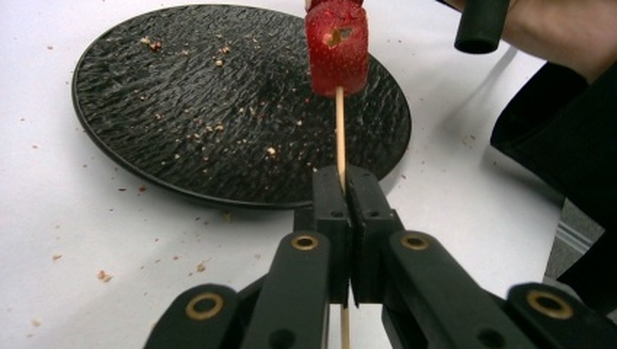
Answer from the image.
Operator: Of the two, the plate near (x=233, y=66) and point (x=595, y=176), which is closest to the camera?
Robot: point (x=595, y=176)
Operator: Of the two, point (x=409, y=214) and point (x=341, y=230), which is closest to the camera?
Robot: point (x=341, y=230)
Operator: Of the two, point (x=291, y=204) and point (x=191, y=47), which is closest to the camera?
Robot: point (x=291, y=204)
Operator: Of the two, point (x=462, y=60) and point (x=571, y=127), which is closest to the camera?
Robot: point (x=571, y=127)
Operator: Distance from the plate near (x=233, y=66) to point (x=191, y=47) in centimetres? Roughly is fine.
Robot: about 3 centimetres
